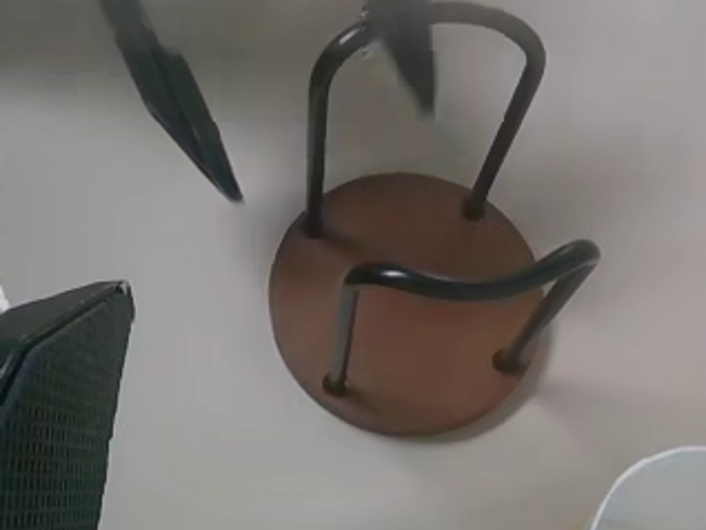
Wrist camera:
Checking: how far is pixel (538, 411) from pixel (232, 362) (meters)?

0.113 metres

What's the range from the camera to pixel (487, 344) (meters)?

0.329 metres

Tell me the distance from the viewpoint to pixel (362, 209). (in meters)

0.343 metres

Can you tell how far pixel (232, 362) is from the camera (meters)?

0.321 metres

